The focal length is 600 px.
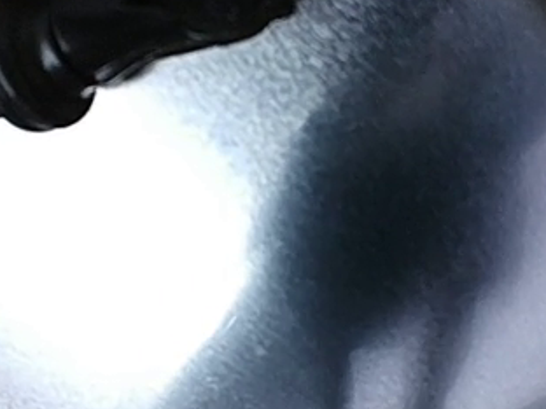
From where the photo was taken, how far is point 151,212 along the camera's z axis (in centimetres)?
7.9

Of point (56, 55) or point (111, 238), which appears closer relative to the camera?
point (56, 55)

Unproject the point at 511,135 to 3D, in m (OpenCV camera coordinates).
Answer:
(0.029, -0.009, 0.069)

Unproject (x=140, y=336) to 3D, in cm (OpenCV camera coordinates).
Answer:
(-2.1, 2.0, 8.8)

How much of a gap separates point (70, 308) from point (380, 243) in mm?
48

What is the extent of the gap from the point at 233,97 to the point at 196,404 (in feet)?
0.166

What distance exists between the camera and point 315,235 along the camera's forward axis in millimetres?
78

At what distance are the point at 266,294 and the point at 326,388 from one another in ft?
0.063

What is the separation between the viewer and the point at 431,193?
0.240ft

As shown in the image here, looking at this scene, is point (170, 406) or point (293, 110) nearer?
point (293, 110)

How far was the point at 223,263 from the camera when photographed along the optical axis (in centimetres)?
8.1

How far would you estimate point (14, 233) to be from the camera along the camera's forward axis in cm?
8.4

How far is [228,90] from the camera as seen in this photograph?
0.071m

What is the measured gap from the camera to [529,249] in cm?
7.5

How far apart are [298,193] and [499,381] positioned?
44 millimetres

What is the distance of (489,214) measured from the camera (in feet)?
0.241

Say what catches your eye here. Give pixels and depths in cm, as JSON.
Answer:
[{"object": "wooden-rimmed metal tray", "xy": [387, 149], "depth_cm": 7.2}]

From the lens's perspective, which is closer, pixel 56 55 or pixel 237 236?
pixel 56 55
